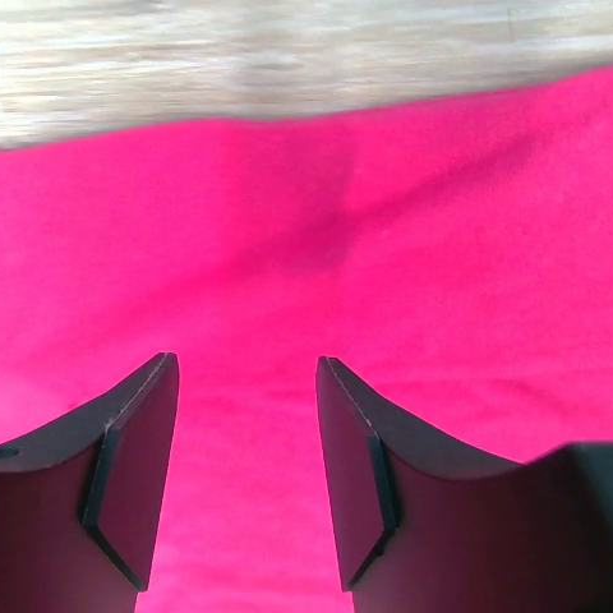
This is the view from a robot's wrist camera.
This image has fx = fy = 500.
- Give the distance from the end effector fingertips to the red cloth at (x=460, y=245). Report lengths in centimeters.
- 9.7 cm
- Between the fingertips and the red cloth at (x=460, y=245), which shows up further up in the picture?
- the red cloth at (x=460, y=245)
